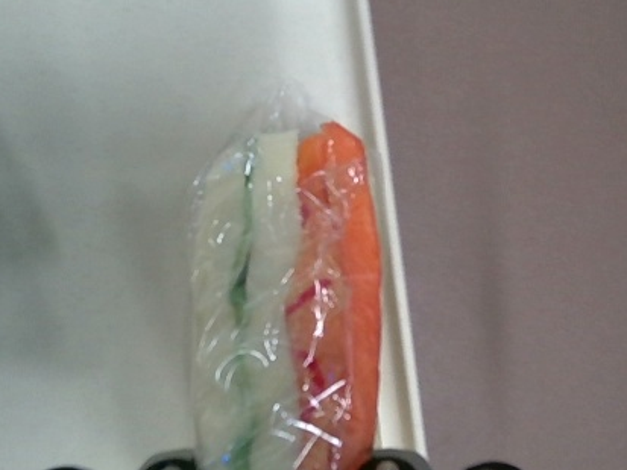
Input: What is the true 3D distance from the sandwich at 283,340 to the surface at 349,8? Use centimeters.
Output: 12.5 cm.
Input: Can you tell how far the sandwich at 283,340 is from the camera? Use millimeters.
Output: 119 mm.
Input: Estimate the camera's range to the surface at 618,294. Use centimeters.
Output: 21.4 cm.
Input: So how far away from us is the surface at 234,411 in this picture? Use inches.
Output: 4.6 in.
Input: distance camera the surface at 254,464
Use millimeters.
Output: 110 mm.
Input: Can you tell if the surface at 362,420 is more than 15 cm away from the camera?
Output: Nope.
